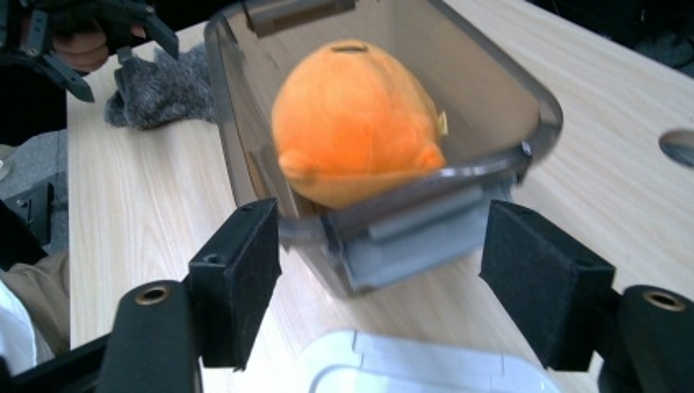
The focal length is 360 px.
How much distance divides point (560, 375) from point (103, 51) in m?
0.496

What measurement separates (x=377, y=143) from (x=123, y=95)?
344mm

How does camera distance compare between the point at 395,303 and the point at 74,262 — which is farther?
the point at 74,262

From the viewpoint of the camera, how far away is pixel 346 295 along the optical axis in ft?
0.854

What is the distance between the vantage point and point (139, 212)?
1.113ft

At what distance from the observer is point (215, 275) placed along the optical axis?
0.066 meters

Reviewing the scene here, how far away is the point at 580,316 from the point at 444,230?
10.1 centimetres

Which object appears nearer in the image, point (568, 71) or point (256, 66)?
point (256, 66)

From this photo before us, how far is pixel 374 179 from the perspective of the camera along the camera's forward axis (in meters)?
0.219

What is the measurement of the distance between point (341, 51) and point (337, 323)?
0.193m

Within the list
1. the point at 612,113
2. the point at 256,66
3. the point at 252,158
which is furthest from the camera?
the point at 612,113

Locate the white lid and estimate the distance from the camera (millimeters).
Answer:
[410,364], 229 millimeters

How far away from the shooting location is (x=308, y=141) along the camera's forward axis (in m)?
0.226

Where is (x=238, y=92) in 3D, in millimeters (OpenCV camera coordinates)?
(-74, -71, 241)

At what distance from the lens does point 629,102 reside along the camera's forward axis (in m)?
0.344

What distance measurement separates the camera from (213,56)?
0.790ft

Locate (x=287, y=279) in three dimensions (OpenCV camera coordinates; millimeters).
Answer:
(-46, 64, 277)

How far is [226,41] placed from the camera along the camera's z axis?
27.9 centimetres
